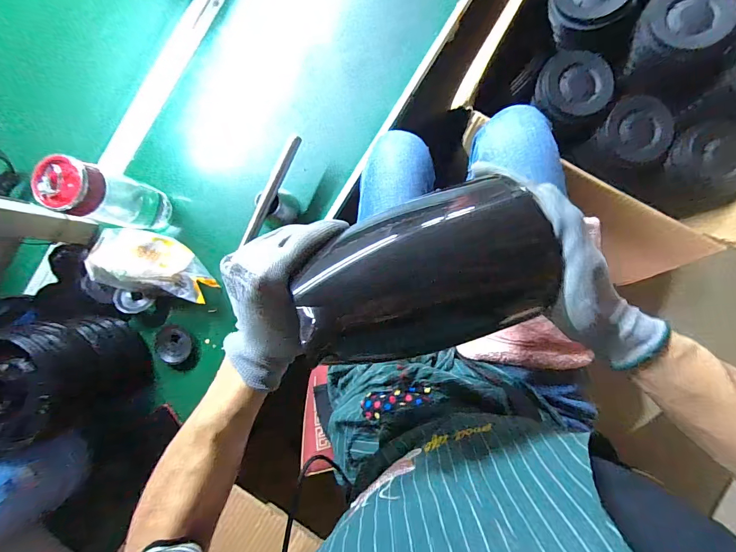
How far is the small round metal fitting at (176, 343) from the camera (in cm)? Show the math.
Edge pixels: (173, 325), (173, 366)
Real size ≈ 6.4 cm
Size in the image = 366 - 325 = 41 px
Focal length ≈ 370 px
Depth = focal length · real size / size in the image = 370 · 6.4 / 41 = 57.8 cm
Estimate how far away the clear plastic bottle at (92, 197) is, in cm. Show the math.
Edge pixels: (31, 175), (172, 212)
Real size ≈ 19.5 cm
Size in the image = √((172 - 31)² + (212 - 175)²) = 146 px
Depth = focal length · real size / size in the image = 370 · 19.5 / 146 = 49.4 cm
